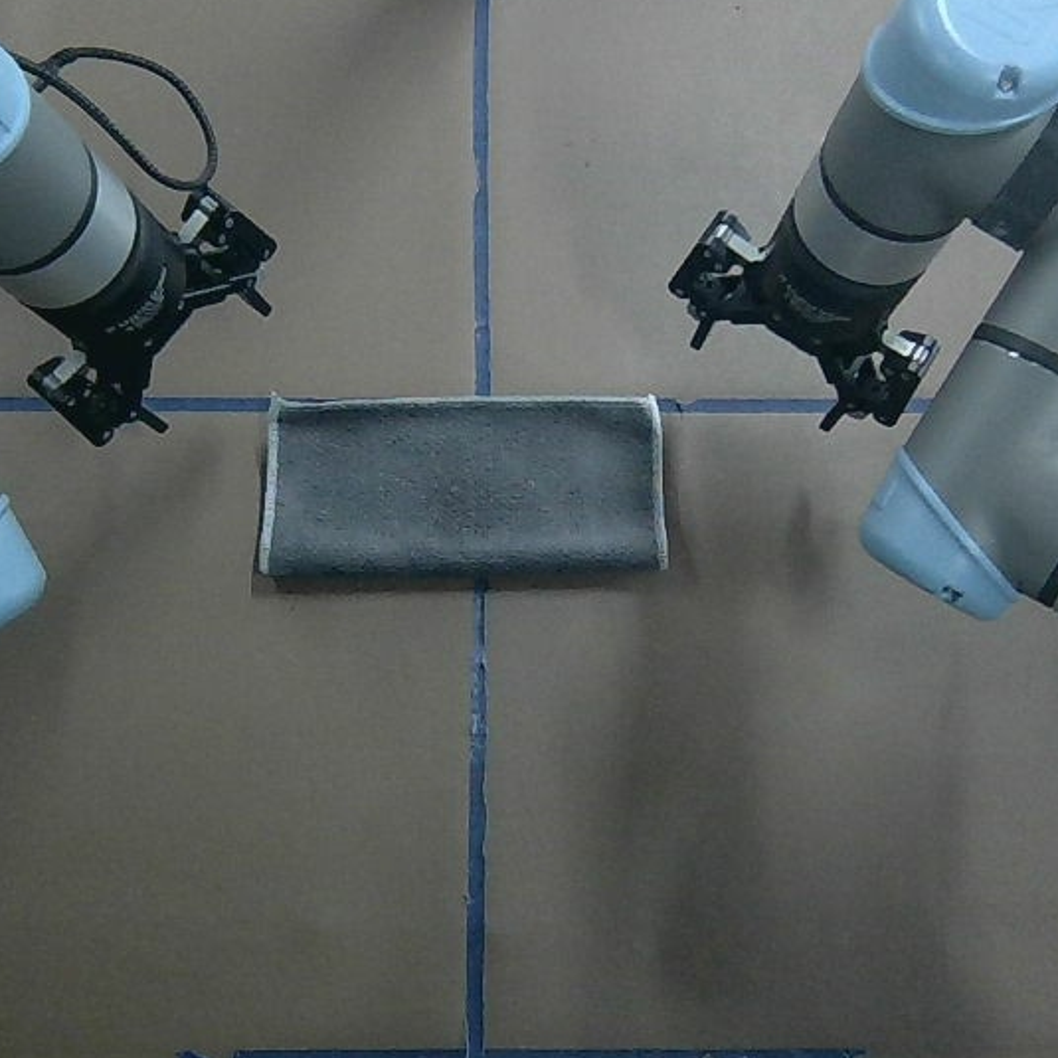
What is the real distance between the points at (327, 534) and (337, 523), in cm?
1.2
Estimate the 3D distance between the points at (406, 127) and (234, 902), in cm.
54.4
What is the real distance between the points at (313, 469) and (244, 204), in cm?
20.9
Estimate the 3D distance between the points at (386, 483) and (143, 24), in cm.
41.5
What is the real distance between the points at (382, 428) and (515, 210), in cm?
18.9
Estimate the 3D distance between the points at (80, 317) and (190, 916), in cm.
34.1
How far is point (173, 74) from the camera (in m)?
0.98
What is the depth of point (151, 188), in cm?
95.1
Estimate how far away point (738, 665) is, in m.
0.84
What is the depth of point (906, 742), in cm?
82.1
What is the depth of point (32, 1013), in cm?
76.4
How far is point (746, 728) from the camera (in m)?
0.82
